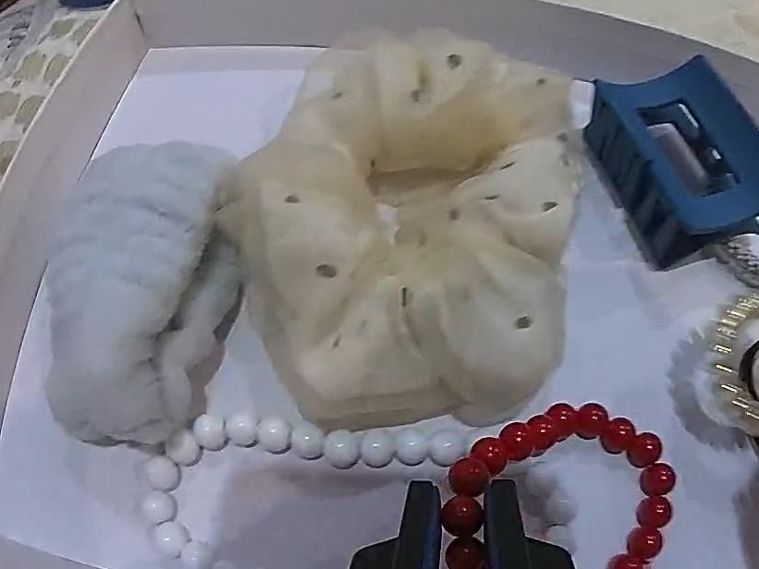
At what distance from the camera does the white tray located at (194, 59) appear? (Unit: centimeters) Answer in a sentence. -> Along the camera's viewing axis, the white tray located at (194, 59) is 19.0 cm out.
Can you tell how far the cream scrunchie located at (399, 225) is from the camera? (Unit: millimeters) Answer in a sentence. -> The cream scrunchie located at (399, 225) appears at a camera distance of 141 mm.
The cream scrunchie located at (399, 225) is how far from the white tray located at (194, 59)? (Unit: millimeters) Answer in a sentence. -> The direct distance between the white tray located at (194, 59) and the cream scrunchie located at (399, 225) works out to 137 mm.
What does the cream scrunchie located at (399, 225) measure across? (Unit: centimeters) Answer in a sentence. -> Side to side, the width of the cream scrunchie located at (399, 225) is about 8.5 cm.
